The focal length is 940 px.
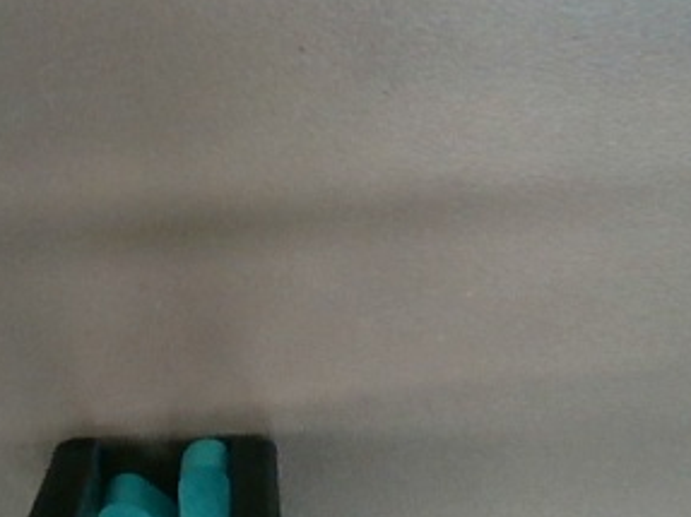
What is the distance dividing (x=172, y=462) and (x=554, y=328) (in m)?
0.066

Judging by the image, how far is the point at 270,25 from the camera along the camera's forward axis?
5.19 inches

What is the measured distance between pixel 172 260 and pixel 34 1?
0.044 m

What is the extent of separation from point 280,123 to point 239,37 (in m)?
0.014

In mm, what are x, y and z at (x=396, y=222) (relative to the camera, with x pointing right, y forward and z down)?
(7, 147, -6)

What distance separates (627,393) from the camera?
164 millimetres

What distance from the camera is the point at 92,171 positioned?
0.447 ft

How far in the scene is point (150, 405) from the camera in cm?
15.2

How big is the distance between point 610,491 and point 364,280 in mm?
59

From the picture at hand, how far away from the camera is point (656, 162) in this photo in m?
0.149

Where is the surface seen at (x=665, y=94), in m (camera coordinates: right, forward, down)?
(0.048, 0.145, -0.025)

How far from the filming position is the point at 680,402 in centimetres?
16.6

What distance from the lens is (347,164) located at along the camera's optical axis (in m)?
0.142

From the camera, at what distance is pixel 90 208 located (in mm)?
138

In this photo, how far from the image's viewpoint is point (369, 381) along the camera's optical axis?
15.7 centimetres

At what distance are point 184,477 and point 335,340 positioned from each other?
32 millimetres

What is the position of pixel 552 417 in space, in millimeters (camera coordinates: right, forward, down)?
(33, 164, 26)

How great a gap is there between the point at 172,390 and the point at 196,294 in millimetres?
17
